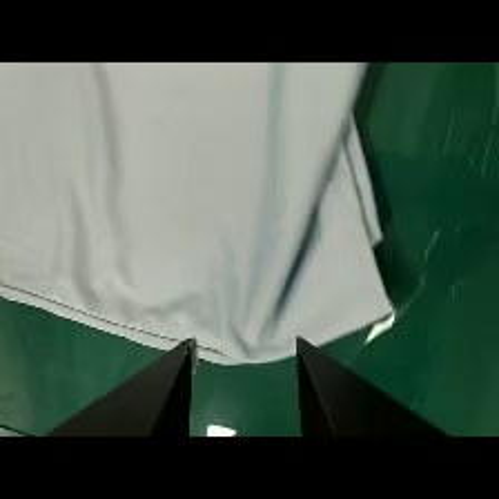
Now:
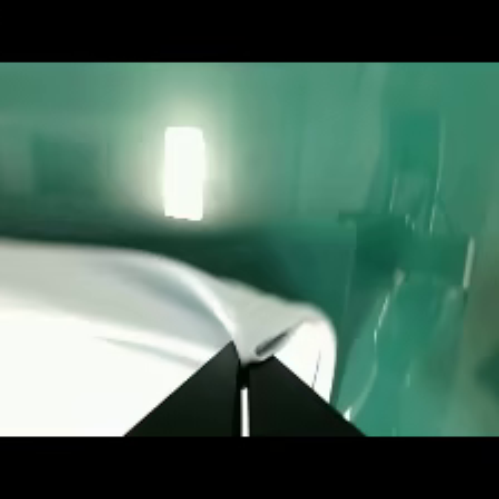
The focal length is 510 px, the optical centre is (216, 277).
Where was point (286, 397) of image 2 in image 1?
on the gripper
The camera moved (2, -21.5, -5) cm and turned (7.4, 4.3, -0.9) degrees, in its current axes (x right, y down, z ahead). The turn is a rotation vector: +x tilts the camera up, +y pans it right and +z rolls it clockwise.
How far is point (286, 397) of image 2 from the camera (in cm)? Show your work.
Match in image 1: it moves with the camera, so can't triangulate
Depth: about 12.2 cm
